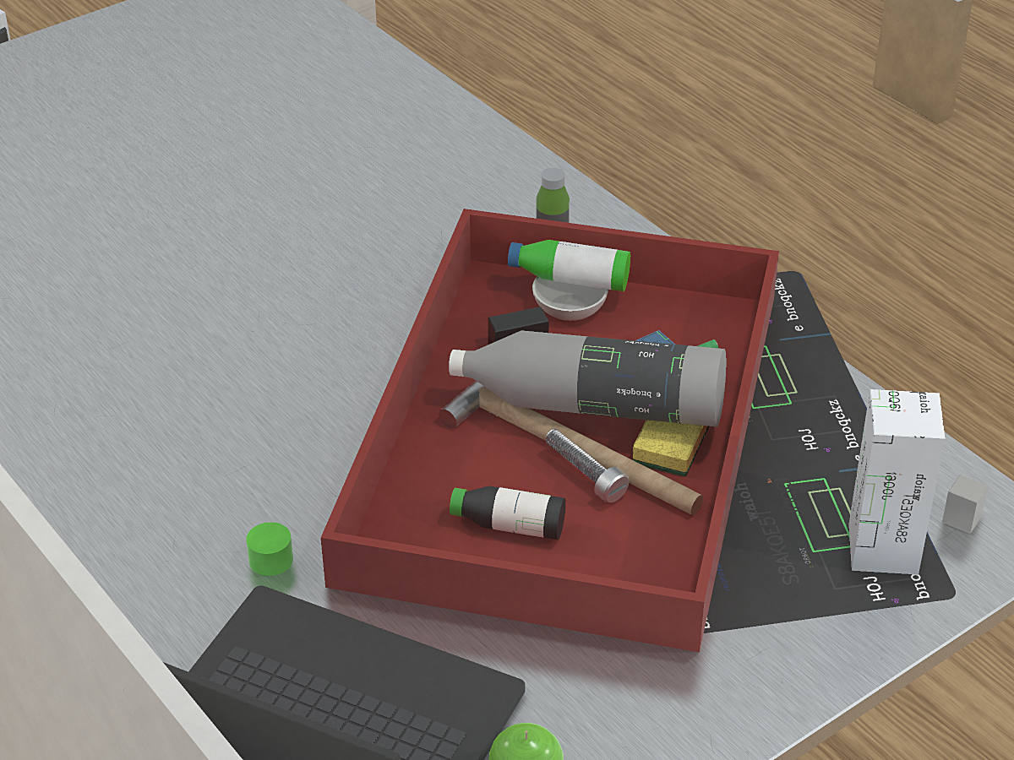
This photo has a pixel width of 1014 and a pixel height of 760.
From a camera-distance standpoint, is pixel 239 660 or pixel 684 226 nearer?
pixel 239 660

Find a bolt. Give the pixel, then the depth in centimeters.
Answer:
[603,478], 209.1 centimeters

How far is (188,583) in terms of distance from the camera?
2031 mm

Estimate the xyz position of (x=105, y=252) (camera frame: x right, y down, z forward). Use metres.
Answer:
(-0.521, -0.166, 2.479)

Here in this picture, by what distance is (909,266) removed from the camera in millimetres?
3979

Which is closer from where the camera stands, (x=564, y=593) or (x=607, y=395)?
(x=564, y=593)

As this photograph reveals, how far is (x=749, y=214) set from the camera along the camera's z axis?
162.30 inches

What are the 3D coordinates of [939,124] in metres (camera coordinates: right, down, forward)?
(0.992, -0.586, 4.386)

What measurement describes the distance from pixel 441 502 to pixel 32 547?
611mm

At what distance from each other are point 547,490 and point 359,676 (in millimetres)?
338

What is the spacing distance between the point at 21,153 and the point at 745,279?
102.7cm

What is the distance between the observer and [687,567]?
80.38 inches

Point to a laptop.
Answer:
(342, 688)

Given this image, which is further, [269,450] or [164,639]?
[269,450]

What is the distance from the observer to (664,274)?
7.872 ft

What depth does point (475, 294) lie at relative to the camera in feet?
7.882

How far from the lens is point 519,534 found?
2080mm

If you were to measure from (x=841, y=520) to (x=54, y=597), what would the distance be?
0.894 m

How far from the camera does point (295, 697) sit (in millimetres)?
1895
